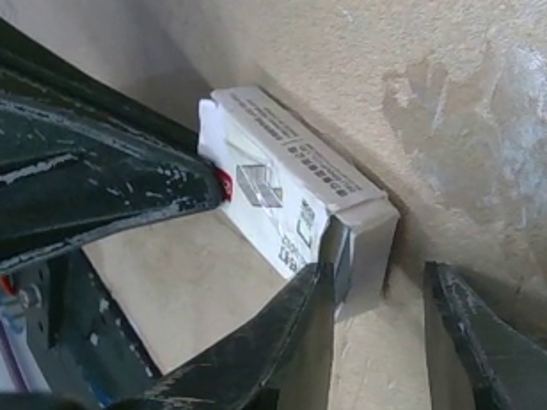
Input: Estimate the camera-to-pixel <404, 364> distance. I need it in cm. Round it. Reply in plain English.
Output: Pixel <404, 364> sits about 17 centimeters away.
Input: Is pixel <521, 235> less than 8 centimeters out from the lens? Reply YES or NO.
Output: NO
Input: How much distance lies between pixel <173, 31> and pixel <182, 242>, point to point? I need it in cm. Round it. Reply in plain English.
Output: It's about 7 centimeters.
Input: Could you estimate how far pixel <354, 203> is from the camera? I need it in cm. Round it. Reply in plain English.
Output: I'd estimate 15 centimeters.
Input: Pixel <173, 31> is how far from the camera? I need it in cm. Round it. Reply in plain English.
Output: Its depth is about 22 centimeters.
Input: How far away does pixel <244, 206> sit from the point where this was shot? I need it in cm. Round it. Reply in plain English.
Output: I'd estimate 18 centimeters.
